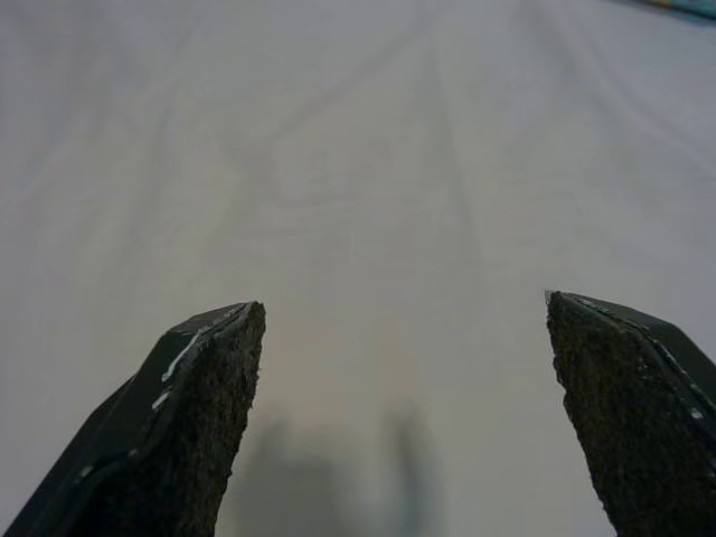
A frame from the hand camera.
If I'm looking through this camera, how far away is the point at (423, 283)?
a. 19.9 centimeters b. 30.1 centimeters c. 45.6 centimeters
=> b.
If I'm looking through this camera, how far away is the point at (601, 426)?
a. 4.8 centimeters b. 2.8 centimeters c. 8.1 centimeters d. 1.7 centimeters
=> c.
If I'm looking through this camera, how far away is the point at (231, 322)?
a. 8.8 centimeters b. 5.1 centimeters
=> a.
If I'm looking through this camera, how far away is the point at (213, 454)?
a. 11.9 centimeters b. 3.0 centimeters c. 7.5 centimeters d. 4.8 centimeters
=> c.
